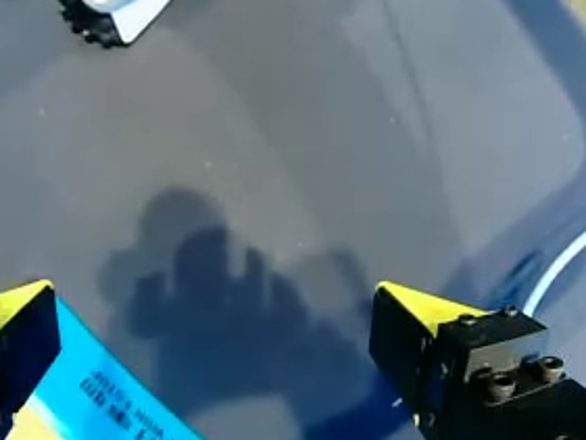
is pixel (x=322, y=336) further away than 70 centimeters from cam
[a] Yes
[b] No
[b] No
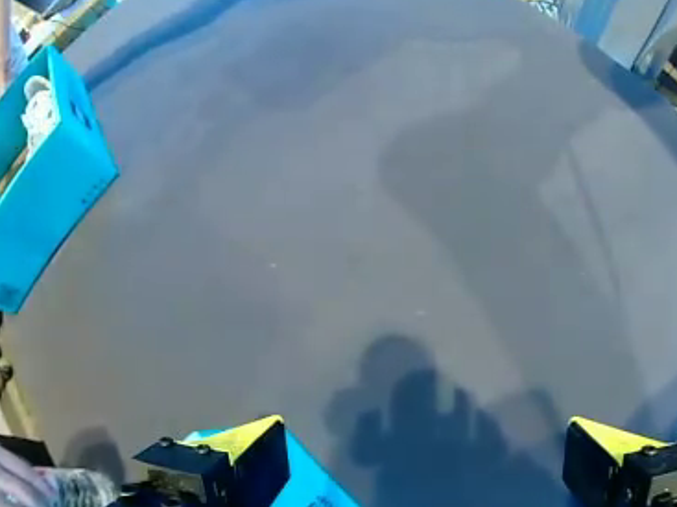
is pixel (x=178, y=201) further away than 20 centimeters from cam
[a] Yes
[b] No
[a] Yes
